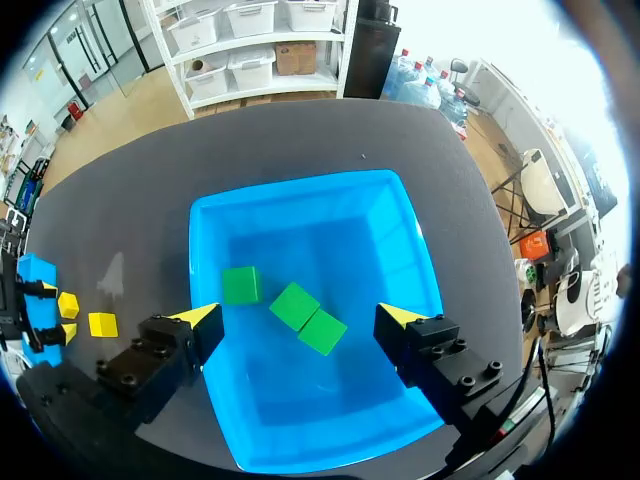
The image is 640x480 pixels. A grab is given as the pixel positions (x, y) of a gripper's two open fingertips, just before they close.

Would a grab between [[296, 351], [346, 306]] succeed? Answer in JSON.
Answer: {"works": true}

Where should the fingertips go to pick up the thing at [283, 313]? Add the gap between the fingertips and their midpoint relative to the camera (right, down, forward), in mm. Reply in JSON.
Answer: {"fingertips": [[287, 339], [327, 296]], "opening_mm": 54, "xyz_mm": [0, 76, 178]}

